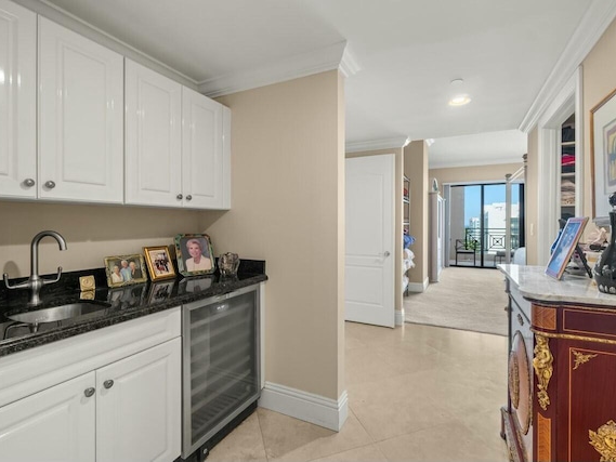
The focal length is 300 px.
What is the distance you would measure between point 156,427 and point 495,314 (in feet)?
14.3

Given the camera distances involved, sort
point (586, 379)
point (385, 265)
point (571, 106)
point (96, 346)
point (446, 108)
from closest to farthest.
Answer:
1. point (586, 379)
2. point (96, 346)
3. point (571, 106)
4. point (446, 108)
5. point (385, 265)

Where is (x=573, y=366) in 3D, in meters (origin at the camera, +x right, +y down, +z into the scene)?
(0.95, 0.48, 1.04)

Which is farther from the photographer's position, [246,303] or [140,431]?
[246,303]

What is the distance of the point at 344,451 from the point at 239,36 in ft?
8.32

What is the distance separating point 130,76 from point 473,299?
5455mm

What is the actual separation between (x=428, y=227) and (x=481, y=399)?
14.4 ft

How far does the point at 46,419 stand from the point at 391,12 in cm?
236

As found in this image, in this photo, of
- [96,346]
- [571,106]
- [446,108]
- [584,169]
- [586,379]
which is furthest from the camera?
[446,108]

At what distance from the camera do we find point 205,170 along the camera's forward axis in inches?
86.2

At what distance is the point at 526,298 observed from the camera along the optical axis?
1117mm

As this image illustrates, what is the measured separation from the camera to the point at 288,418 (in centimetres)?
209

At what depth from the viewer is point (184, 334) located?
5.35ft

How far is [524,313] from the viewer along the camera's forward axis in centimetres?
129

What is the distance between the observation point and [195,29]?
71.0 inches

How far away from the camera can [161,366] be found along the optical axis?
1.52 m

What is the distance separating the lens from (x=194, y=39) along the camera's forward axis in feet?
6.24

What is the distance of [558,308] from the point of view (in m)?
1.06

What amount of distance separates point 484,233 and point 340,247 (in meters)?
7.92

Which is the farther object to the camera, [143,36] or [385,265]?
[385,265]

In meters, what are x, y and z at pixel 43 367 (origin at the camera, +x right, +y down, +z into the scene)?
(-0.93, 0.48, 1.13)

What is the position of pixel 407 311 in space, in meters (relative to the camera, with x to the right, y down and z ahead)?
(1.50, 1.20, 4.50)
